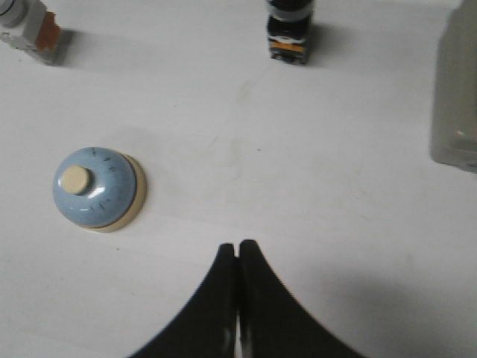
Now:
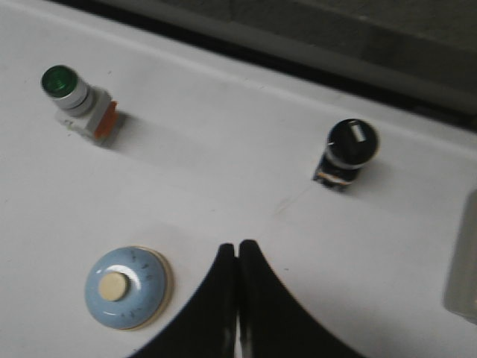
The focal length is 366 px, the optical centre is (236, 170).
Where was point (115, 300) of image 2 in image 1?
[79, 194]
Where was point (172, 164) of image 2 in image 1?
[126, 69]
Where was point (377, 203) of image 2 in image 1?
[341, 68]
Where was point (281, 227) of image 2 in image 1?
[245, 109]
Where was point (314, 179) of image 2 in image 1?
[272, 57]
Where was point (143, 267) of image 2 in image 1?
[105, 160]
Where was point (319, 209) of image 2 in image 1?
[282, 85]
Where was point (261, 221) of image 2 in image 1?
[224, 107]
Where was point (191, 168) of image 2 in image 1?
[146, 70]
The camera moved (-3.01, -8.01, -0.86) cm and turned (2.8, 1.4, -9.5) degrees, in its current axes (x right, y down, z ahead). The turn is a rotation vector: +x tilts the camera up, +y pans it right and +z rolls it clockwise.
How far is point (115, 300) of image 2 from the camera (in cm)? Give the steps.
Match in image 1: (79, 194)
Lens distortion: small
Without the rotation = (79, 194) rotated by (-2.8, -1.4, 9.5) degrees = (65, 185)
Shift in y = 185 - 300 = -115 px
Pixels from centre = 185 - 170 = 15 px
Depth = (focal length · move down - pixels from centre · move ahead) / shift = (366 · (-8.01) - 15 · (-0.86)) / (-115) = (-2931.66 - (-12.9)) / (-115) = -2918.76 / (-115) = 25.4 cm
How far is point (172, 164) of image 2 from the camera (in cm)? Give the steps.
Match in image 1: (126, 69)
Lens distortion: small
Without the rotation = (126, 69) rotated by (-2.8, -1.4, 9.5) degrees = (134, 70)
Shift in y = 70 - 164 = -94 px
Pixels from centre = 70 - 170 = -100 px
Depth = (focal length · move down - pixels from centre · move ahead) / shift = (366 · (-8.01) - (-100) · (-0.86)) / (-94) = (-2931.66 - 86) / (-94) = -3017.66 / (-94) = 32.1 cm
